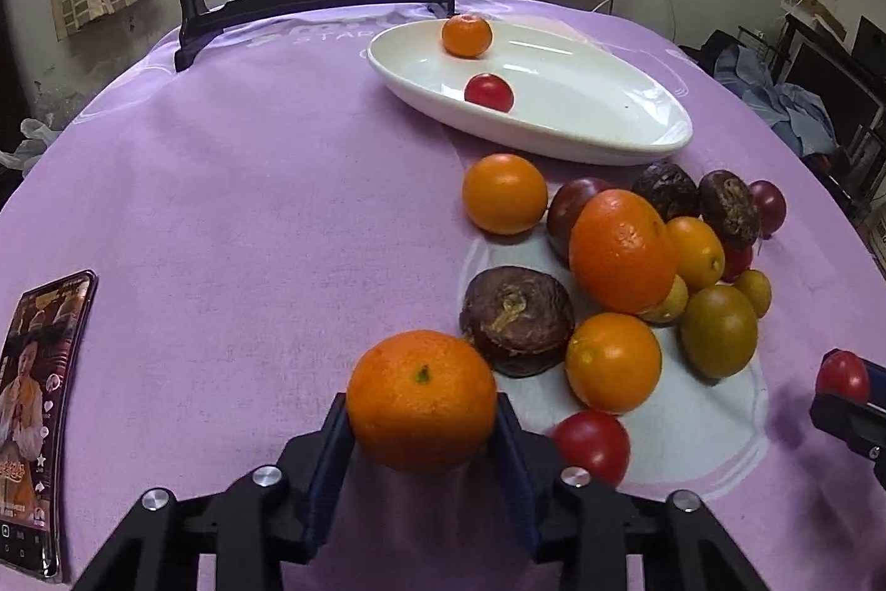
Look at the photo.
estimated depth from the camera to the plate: 26 cm
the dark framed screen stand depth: 35 cm
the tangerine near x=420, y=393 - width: 4 cm
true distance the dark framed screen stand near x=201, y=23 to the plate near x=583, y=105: 49 cm
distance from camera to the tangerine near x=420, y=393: 10 cm
